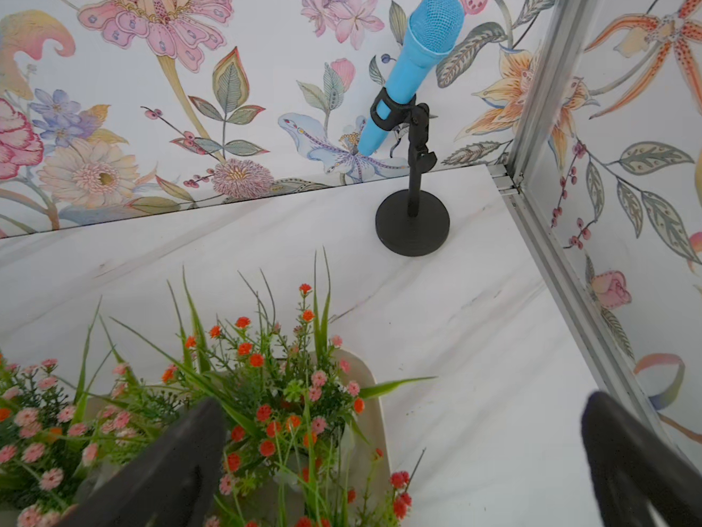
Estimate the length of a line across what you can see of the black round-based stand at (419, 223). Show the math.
Actual size ~ 10.9 cm
Edge pixels: (375, 223), (449, 223)
Size in pixels = 449 - 375 = 74 px
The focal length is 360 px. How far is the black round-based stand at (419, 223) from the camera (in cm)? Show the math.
Depth = focal length * actual size / size in pixels = 360 * 10.9 / 74 = 53.0 cm
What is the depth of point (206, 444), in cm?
9.1
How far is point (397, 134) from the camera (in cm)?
55.3
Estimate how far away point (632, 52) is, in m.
0.400
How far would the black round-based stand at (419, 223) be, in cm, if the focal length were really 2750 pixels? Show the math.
Depth = focal length * actual size / size in pixels = 2750 * 10.9 / 74 = 405.1 cm
